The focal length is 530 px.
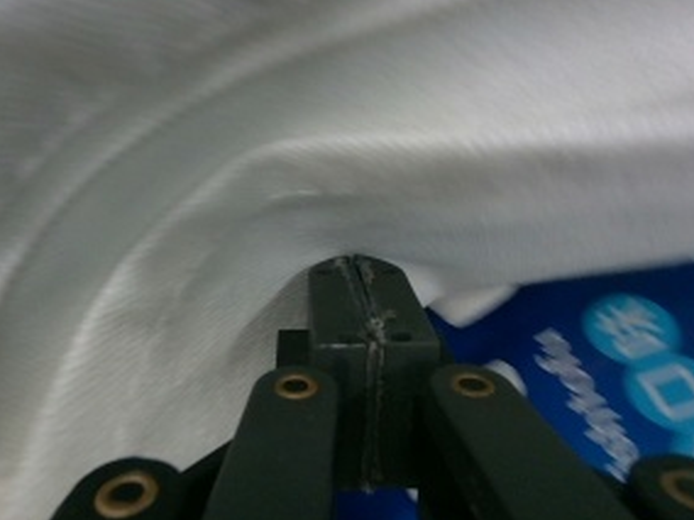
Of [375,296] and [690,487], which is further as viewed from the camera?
[375,296]

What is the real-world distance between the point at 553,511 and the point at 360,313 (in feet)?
0.140

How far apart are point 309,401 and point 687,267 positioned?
4.01 inches

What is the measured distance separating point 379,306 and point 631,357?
70mm

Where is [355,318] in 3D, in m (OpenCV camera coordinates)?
(0.001, 0.009, 0.084)

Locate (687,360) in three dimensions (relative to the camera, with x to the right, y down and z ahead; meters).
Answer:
(0.074, 0.022, 0.120)

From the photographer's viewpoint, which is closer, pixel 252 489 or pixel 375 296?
pixel 252 489

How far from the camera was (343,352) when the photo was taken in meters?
0.077

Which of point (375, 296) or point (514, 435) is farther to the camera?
point (375, 296)

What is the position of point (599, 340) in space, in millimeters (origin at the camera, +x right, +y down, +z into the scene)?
(59, 19, 127)

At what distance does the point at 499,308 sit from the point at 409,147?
0.059 m

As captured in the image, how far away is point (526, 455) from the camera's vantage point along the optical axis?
0.058 m

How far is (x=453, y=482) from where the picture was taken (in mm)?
65

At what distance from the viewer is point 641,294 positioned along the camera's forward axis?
127 mm

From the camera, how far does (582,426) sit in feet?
0.406

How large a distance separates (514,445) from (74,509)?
4.7 cm

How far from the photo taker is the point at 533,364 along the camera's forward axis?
13.1 cm

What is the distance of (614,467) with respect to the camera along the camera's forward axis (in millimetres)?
120

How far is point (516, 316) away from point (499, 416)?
3.02 inches

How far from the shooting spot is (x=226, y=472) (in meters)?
0.054

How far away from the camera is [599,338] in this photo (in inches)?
5.02
